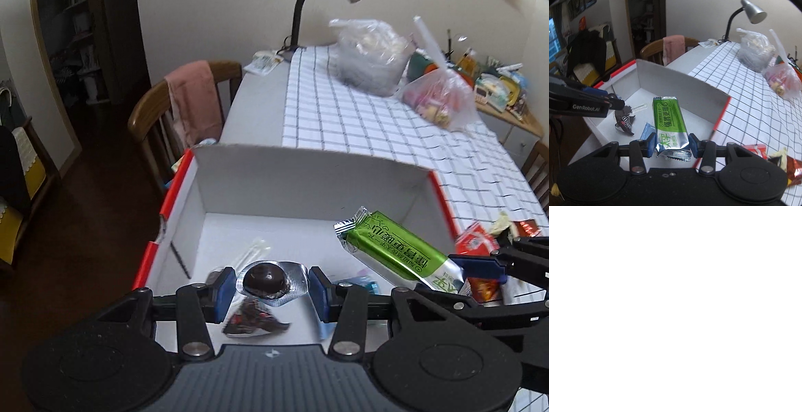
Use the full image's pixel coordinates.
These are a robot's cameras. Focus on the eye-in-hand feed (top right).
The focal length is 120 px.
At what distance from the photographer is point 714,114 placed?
0.27m

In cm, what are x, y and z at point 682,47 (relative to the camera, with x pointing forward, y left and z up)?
(73.0, -5.9, 41.2)

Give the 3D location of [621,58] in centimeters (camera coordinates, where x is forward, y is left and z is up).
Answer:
(178.5, 90.3, 85.7)

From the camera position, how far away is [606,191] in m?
0.04

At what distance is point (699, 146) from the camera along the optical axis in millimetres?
98

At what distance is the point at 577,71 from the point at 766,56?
186.1 cm

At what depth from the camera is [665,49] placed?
713 mm

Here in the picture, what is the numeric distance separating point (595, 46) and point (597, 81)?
553mm

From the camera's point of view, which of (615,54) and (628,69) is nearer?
(628,69)

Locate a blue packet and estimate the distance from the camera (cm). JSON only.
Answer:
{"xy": [648, 130], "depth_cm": 26.0}

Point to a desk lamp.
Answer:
(752, 12)

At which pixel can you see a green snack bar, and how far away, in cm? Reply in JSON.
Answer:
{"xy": [668, 117], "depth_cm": 16.1}

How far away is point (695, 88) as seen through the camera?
26.2 cm

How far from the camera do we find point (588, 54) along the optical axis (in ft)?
3.60

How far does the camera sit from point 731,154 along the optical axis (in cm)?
7.0

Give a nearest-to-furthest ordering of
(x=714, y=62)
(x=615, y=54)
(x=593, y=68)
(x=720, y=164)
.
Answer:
(x=720, y=164) → (x=714, y=62) → (x=593, y=68) → (x=615, y=54)

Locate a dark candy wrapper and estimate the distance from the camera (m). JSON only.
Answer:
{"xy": [624, 123], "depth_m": 0.258}

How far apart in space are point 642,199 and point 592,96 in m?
0.12

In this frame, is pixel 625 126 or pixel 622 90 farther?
pixel 622 90

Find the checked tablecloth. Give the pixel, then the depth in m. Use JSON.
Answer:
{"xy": [746, 88], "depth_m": 0.403}

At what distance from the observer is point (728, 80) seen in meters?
0.43

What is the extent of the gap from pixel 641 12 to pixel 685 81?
11.615ft
